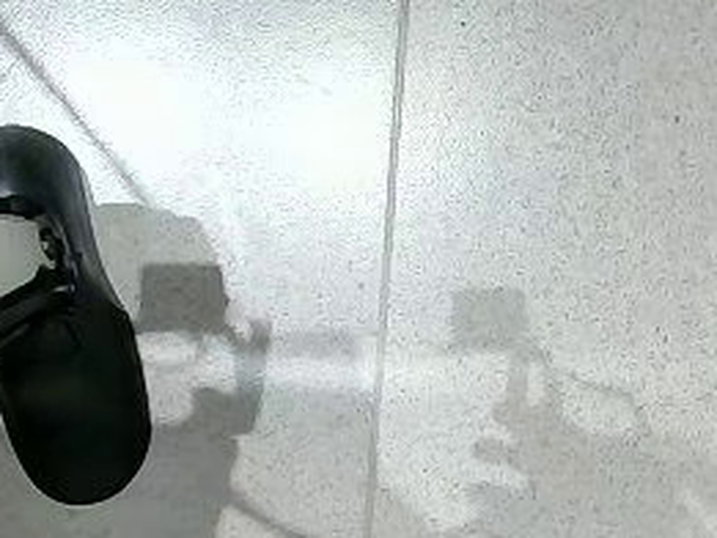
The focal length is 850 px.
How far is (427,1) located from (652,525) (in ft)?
0.609

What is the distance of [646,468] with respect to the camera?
0.280 metres

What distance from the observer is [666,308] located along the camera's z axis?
0.278 meters

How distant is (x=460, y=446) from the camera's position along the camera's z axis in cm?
27.7

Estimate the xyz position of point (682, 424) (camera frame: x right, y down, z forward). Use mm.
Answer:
(107, 51, 280)

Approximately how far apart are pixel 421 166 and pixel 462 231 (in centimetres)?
2.5

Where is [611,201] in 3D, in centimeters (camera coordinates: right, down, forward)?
(8.3, -2.2, 27.7)

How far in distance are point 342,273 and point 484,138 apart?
0.063 m

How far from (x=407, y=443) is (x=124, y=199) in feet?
0.385

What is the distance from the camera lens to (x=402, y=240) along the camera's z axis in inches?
10.79

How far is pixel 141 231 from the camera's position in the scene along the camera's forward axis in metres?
0.270

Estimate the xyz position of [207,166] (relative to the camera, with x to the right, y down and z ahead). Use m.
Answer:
(-0.046, -0.032, 0.270)

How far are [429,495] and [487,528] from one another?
0.022m

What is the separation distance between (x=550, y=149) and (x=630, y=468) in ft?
0.354

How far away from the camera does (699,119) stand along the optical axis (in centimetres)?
27.7

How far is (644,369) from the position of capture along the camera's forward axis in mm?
279

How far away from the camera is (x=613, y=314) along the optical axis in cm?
27.8

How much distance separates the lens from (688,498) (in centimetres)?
28.1
